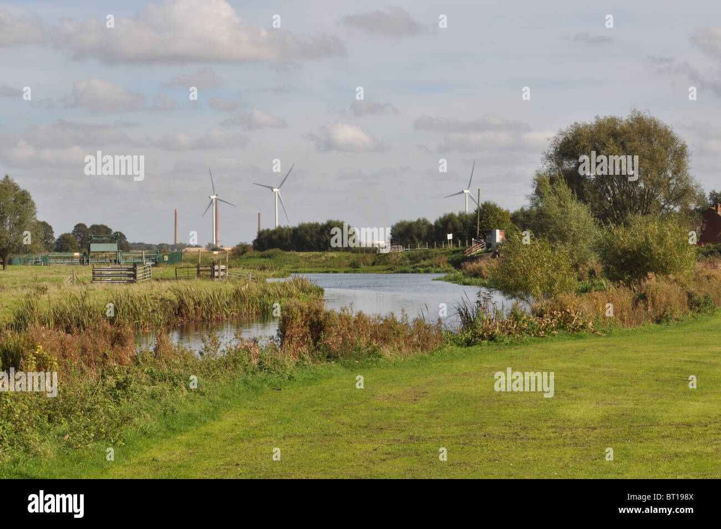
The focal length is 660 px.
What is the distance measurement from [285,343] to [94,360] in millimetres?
6033

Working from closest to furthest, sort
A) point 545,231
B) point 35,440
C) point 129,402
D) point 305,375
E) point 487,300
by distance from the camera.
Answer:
point 35,440 < point 129,402 < point 305,375 < point 487,300 < point 545,231

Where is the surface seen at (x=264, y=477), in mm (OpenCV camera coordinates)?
(-1466, 3264, 10055)

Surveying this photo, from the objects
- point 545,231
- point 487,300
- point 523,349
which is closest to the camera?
point 523,349

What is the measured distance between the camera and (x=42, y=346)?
17297 mm

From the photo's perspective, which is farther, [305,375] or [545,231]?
[545,231]

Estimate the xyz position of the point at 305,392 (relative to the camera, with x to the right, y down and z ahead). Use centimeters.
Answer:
(-142, 329, 1692)

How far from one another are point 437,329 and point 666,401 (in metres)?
11.8

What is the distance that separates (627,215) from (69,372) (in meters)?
63.0

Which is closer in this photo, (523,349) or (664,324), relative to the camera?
(523,349)

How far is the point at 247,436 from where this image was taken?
12773 mm

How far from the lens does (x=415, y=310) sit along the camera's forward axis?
4291 cm

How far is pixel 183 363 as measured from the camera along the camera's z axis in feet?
62.0

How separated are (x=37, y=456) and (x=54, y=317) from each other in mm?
24586

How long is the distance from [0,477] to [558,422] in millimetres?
9922

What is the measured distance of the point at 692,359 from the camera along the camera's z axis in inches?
776

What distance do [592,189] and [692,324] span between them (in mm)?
46702

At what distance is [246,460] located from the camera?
11094 millimetres

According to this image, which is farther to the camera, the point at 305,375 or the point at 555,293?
the point at 555,293

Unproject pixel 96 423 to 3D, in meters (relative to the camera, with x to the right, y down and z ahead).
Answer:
(-5.14, 3.09, 12.79)

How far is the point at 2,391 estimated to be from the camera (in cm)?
1412

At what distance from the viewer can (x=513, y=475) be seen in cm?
970

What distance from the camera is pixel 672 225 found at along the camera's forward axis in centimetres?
4084
